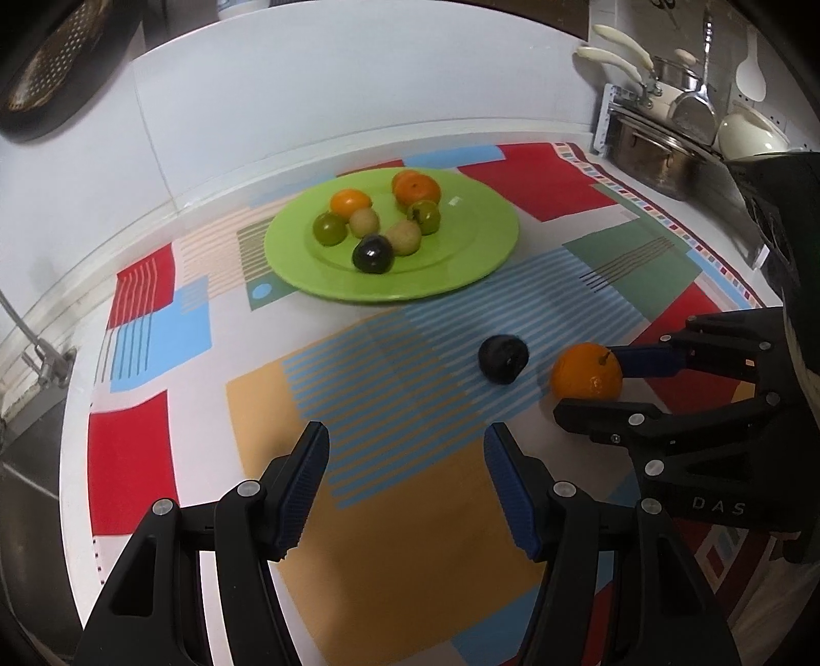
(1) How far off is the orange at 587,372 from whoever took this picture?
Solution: That's 13.1 centimeters.
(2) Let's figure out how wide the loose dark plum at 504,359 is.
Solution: I'd estimate 2.6 centimeters.
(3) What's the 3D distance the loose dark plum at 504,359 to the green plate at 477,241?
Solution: It comes to 12.0 centimeters.
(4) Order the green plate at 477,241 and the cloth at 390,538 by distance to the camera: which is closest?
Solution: Should be the cloth.
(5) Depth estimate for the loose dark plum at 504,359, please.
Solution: It's about 15.6 centimeters away.
